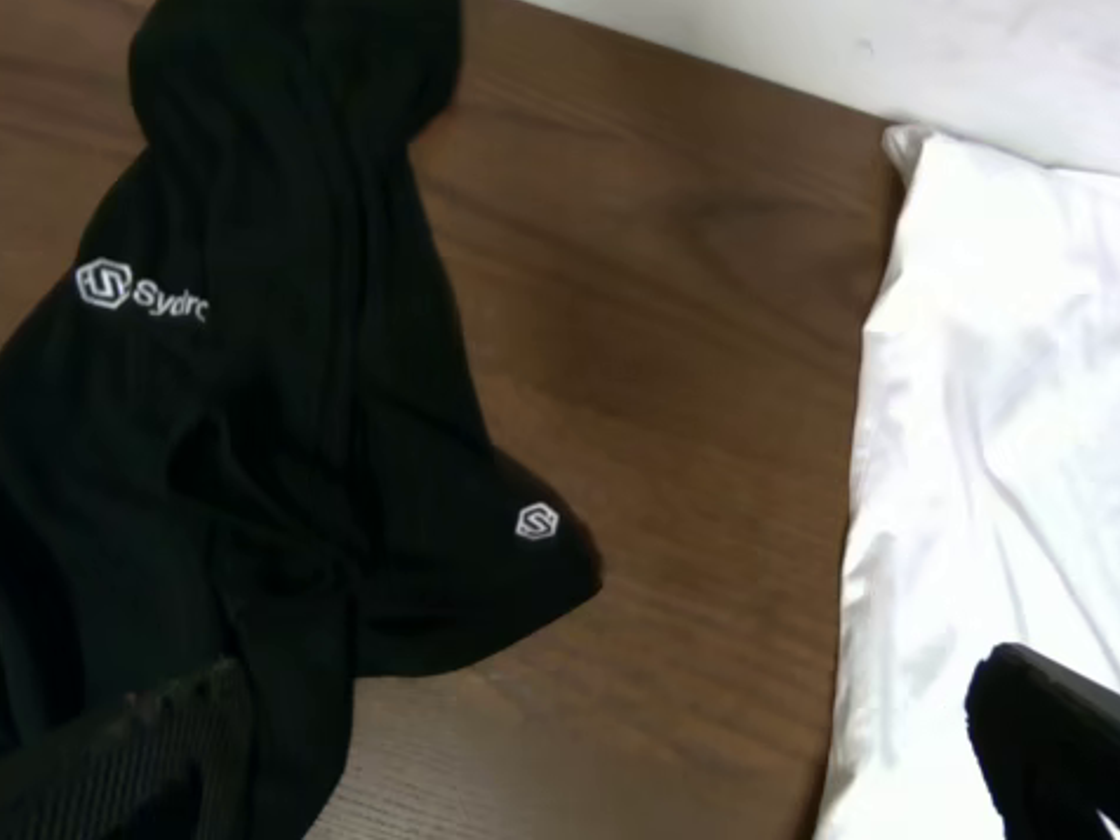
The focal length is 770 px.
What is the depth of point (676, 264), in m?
0.392
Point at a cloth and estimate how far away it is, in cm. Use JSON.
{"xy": [1107, 441], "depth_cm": 39.5}
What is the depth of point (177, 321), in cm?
33.8
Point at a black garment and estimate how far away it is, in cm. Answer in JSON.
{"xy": [238, 495], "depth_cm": 29.8}
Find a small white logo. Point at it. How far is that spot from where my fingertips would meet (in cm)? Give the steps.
Where the fingertips would meet: at (604, 688), depth ~ 9.5 cm
Small white logo: at (107, 285), depth ~ 33.9 cm
Forward = object depth - fingertip depth = 33.9 - 9.5 = 24.4 cm
Right of the fingertips ~ -22.5 cm
Down from the fingertips ~ -9.3 cm
Straight-line distance = sqrt(forward**2 + right**2 + down**2) = sqrt(24.4**2 + (-22.5)**2 + (-9.3)**2) = 34.5 cm
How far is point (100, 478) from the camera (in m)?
0.320
